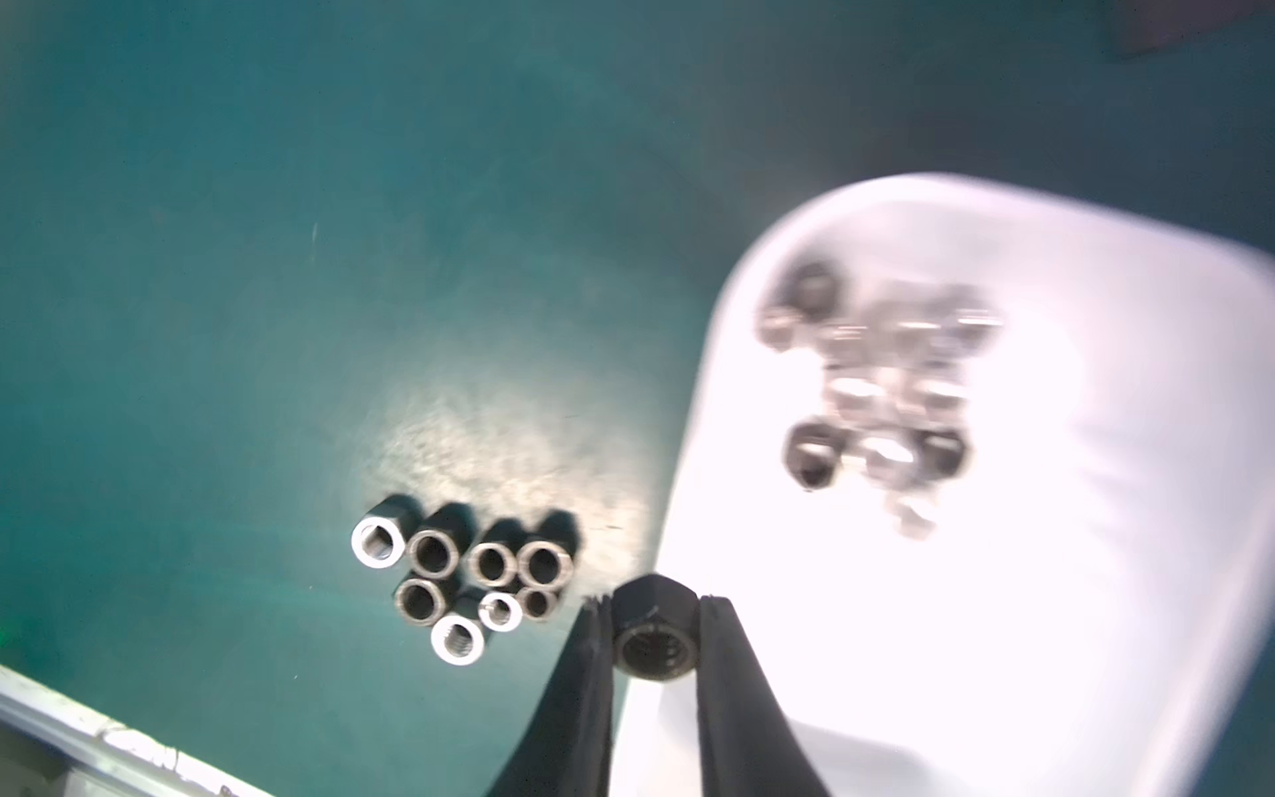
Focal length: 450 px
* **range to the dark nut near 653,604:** 8 centimetres.
